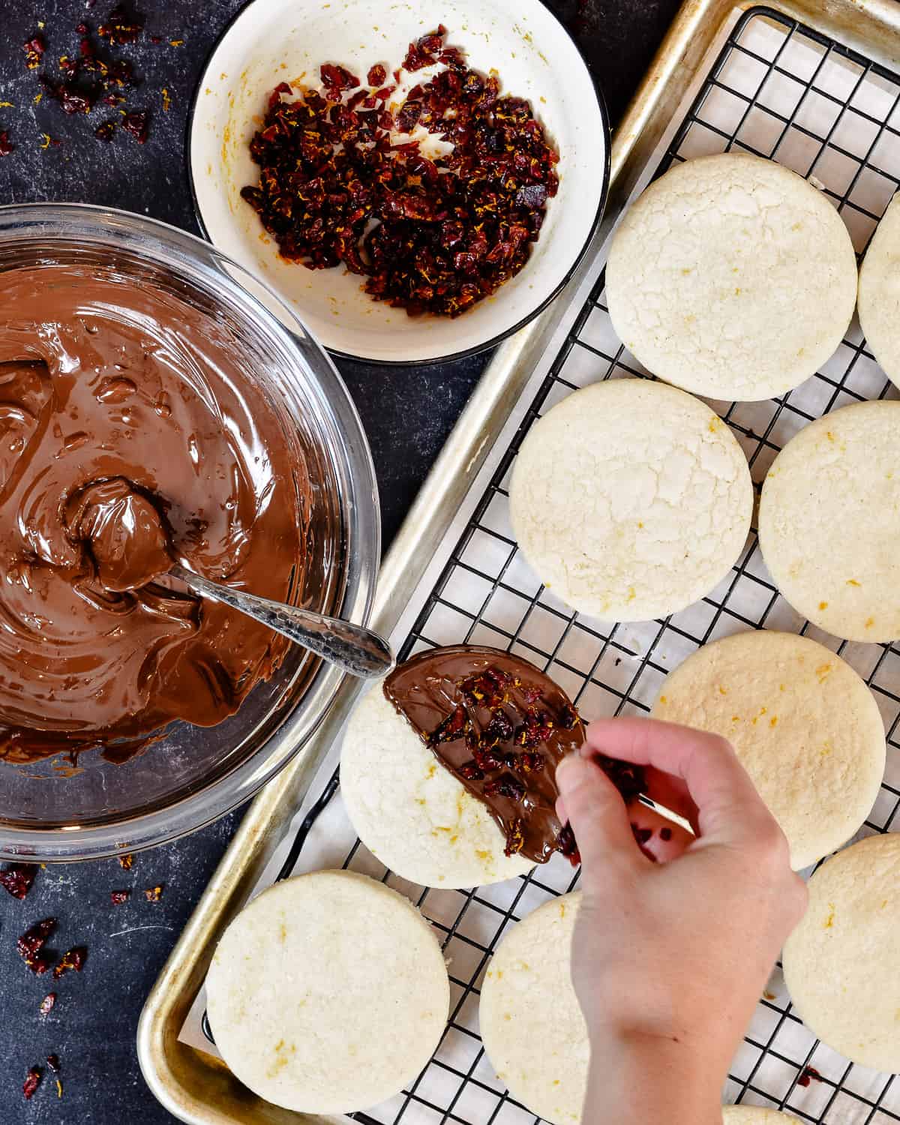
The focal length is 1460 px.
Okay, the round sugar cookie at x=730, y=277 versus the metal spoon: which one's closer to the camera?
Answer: metal spoon
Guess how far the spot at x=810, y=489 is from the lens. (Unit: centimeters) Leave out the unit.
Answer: 53.6
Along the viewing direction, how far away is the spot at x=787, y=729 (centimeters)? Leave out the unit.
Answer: 53.8
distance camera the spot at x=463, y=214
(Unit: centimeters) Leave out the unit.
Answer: 52.5
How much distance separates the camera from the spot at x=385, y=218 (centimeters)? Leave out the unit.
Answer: 52.8
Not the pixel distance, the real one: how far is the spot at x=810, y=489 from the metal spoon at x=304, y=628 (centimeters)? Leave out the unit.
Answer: 20.4
